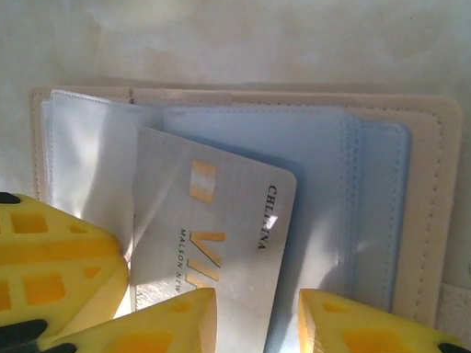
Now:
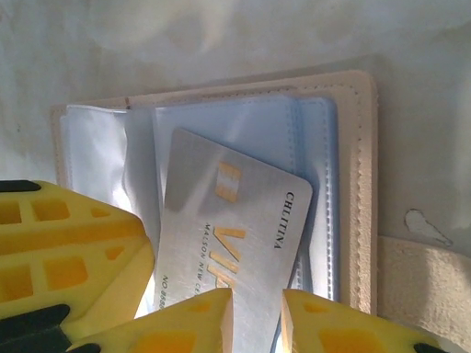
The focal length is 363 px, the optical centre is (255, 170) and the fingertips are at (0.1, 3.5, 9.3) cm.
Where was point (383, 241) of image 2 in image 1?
[443, 289]
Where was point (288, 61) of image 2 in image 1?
[347, 72]
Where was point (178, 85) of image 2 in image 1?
[200, 83]
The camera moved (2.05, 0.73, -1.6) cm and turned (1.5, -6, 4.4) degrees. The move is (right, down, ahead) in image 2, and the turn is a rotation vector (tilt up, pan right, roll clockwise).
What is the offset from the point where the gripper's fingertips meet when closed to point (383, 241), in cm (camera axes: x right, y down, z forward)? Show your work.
Match in image 1: (443, 289)
Lens distortion: small
Without the rotation = (443, 289) rotated by (-1.5, 6, -4.4) degrees = (506, 290)
Disparity in x = 506 - 383 = 123 px
Pixels from centre = 506 - 255 = 251 px
Depth = (focal length * move right - pixels from centre * move ahead) / disparity = (363 * 2.05 - 251 * (-1.6)) / 123 = (744.15 - (-401.6)) / 123 = 1145.75 / 123 = 9.3 cm
Right of the camera = (x - centre x) * depth / focal length = (383 - 255) * 9.3 / 363 = 3.3 cm
Down from the camera = (y - centre y) * depth / focal length = (241 - 170) * 9.3 / 363 = 1.8 cm
From the fingertips = (right, down, depth) - fingertips = (3.3, 1.8, 9.3) - (0.1, 3.5, 9.3) = (3.2, -1.7, 0.0) cm
Would closing now pinch that exact spot? maybe
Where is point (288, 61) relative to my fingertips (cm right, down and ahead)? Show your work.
Match in image 1: (347, 72)
Lens distortion: small
Without the rotation = (347, 72) rotated by (-1.5, 6, -4.4) degrees = (380, 71)
Disparity in x = 380 - 288 = 92 px
Pixels from centre = 380 - 255 = 125 px
Depth = (focal length * move right - pixels from centre * move ahead) / disparity = (363 * 2.05 - 125 * (-1.6)) / 92 = (744.15 - (-200)) / 92 = 944.15 / 92 = 10.3 cm
Right of the camera = (x - centre x) * depth / focal length = (288 - 255) * 10.3 / 363 = 0.9 cm
Down from the camera = (y - centre y) * depth / focal length = (61 - 170) * 10.3 / 363 = -3.1 cm
From the fingertips = (right, down, depth) - fingertips = (0.9, -3.1, 10.3) - (0.1, 3.5, 9.3) = (0.8, -6.6, 1.0) cm
Would closing now pinch that exact spot? no
